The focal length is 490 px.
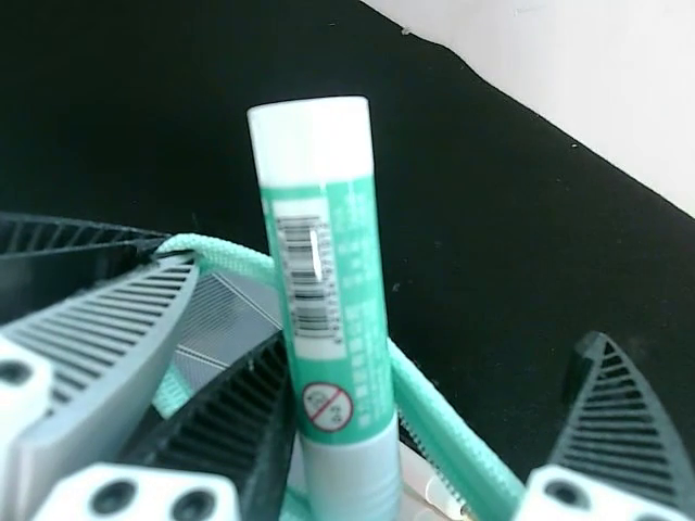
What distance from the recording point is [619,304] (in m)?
0.360

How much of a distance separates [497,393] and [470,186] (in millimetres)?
160

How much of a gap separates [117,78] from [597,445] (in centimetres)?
43.6

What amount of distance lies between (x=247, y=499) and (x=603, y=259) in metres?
0.363

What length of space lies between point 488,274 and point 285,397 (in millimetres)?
286

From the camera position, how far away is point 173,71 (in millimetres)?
415

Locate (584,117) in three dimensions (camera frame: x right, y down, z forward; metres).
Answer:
(0.177, -0.101, 0.366)

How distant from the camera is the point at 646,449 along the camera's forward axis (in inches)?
3.36

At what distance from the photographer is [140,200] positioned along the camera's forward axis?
0.373 meters

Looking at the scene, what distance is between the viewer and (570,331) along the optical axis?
35.0cm

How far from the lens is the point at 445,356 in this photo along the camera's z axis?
34.0 centimetres

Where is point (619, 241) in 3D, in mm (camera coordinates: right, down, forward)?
(210, -10, 379)

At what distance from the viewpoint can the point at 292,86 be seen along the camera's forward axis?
414 millimetres

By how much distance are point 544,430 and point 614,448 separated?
0.856 ft

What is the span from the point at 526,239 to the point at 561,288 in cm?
4.4

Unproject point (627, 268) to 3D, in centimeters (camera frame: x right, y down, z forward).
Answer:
(21.1, 1.1, 37.1)

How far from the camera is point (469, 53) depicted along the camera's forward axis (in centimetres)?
38.9

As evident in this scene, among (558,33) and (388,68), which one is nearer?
(558,33)

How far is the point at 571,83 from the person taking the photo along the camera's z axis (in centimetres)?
35.2
